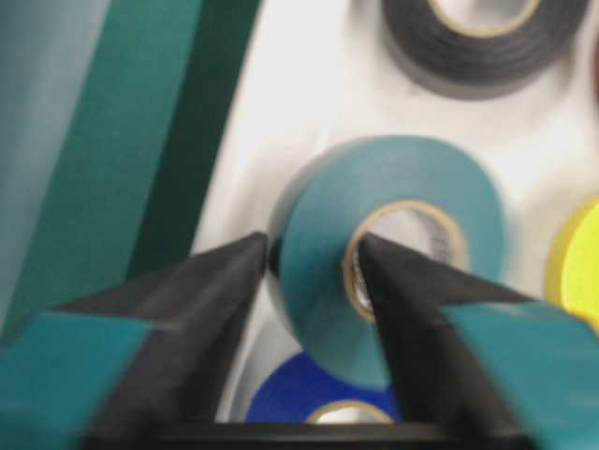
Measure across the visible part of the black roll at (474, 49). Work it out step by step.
Real span ≈ 5.4 cm
Edges: (393, 49), (565, 49)
Span in the image = 565 - 393 = 172 px
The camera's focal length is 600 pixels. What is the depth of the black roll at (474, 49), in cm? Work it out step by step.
Depth = focal length · real span / span in the image = 600 · 5.4 / 172 = 18.8 cm
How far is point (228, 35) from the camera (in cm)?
22.1
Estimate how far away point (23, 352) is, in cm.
9.2
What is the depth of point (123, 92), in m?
0.225
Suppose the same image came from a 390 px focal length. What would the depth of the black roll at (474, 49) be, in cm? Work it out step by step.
Depth = focal length · real span / span in the image = 390 · 5.4 / 172 = 12.2 cm
